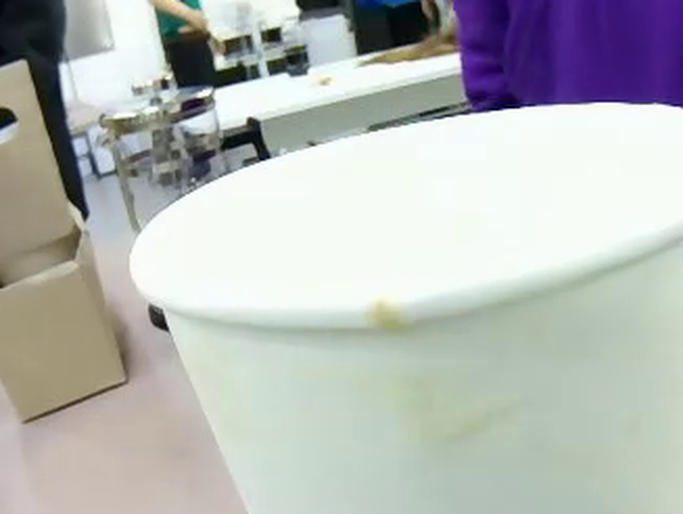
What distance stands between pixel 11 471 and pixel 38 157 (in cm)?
22.6

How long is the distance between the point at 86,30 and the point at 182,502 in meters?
6.159

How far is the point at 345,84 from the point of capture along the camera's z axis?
1678 millimetres

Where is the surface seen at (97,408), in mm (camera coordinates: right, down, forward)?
(-165, 100, 487)

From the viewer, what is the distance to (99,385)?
19.81 inches

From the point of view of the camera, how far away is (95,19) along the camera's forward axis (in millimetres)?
5846

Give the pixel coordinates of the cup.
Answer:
[458,408]

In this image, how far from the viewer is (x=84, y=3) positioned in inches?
227.79

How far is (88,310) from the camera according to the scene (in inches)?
19.17

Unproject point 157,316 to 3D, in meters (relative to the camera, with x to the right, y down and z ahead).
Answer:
(-0.148, 0.047, 0.599)

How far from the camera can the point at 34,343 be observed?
47.7 centimetres

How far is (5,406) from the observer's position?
517 millimetres

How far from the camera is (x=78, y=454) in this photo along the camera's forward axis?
17.15 inches

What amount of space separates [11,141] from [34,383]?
0.173 metres
